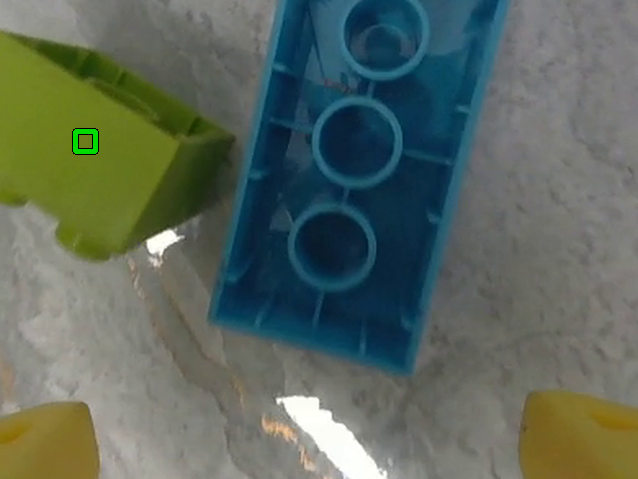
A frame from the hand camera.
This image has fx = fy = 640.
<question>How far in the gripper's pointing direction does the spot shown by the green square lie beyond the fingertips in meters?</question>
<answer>0.013 meters</answer>
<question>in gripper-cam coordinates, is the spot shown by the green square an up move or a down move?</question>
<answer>Up</answer>
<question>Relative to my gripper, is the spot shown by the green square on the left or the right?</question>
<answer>Left</answer>
